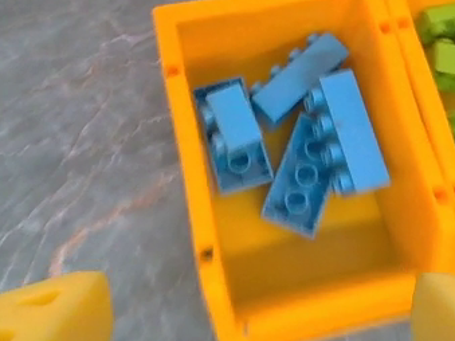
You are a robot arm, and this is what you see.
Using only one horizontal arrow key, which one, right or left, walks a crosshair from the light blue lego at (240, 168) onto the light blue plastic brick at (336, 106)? Right
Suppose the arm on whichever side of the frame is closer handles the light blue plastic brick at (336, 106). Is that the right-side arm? Yes
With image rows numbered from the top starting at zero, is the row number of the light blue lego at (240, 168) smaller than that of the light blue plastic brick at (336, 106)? No
